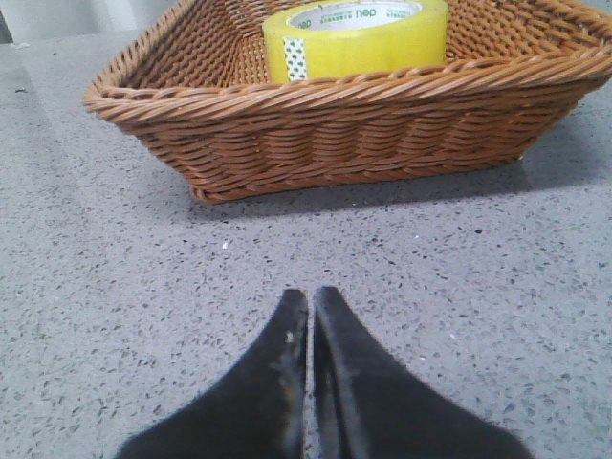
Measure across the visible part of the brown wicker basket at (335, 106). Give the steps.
Real span ≈ 20.3 cm
Opposite edges: (84, 101), (578, 101)
Span in pixels = 578 - 84 = 494 px
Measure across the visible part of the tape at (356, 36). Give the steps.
Real span ≈ 10.2 cm
Opposite edges: (266, 46), (445, 26)
Span in pixels = √((445 - 266)² + (46 - 26)²) = 180 px
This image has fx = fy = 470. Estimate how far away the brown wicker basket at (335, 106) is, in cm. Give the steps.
Distance = focal length × real span / span in pixels = 470 × 20.3 / 494 = 19.3 cm
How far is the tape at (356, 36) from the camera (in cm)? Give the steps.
Distance = focal length × real span / span in pixels = 470 × 10.2 / 180 = 26.6 cm
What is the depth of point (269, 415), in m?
0.060
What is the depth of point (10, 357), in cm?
17.8
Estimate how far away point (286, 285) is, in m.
0.193
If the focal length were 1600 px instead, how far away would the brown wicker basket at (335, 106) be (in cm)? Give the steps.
Distance = focal length × real span / span in pixels = 1600 × 20.3 / 494 = 65.7 cm
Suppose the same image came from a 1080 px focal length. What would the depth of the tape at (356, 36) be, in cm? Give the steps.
Distance = focal length × real span / span in pixels = 1080 × 10.2 / 180 = 61.2 cm
